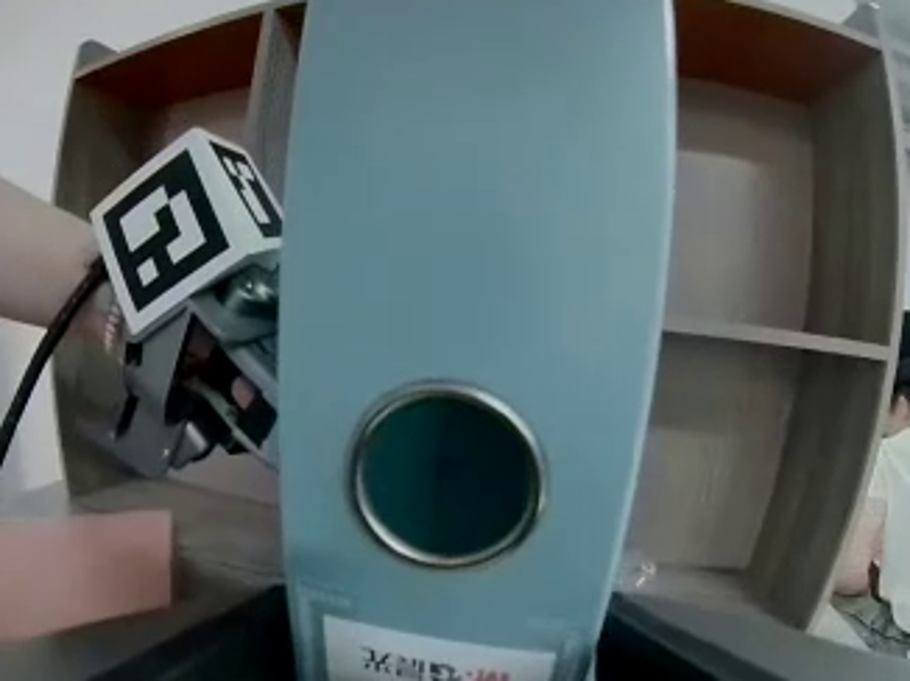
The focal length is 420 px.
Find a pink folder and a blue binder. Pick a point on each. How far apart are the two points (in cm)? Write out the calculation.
Pink folder: at (68, 570), depth ≈ 26.5 cm
Blue binder: at (473, 235), depth ≈ 6.2 cm
Gap in the image plane ≈ 35.7 cm
Depth gap = 26.5 - 6.2 = 20.3 cm
Distance = √(gap in the image plane² + depth gap²) = √(35.7² + 20.3²) = 41.1 cm
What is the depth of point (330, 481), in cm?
6.8
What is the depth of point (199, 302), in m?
0.15
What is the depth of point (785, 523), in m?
0.37
